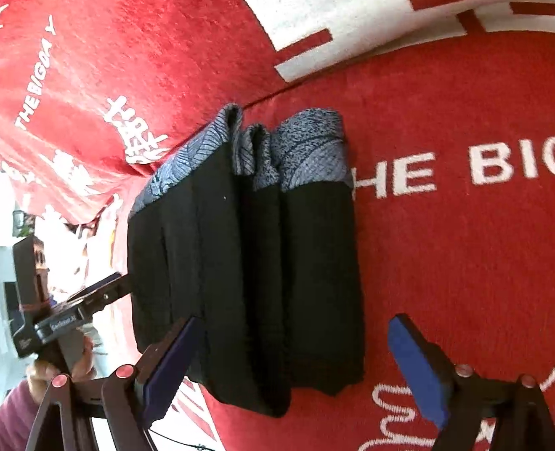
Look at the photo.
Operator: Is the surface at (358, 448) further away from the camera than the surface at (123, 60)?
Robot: no
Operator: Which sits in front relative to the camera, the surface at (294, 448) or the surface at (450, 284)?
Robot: That would be the surface at (450, 284).
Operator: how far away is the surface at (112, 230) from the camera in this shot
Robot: 0.614 metres or so.
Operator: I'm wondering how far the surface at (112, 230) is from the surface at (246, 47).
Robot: Close to 0.633 metres.
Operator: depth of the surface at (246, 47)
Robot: The depth is 0.174 metres.
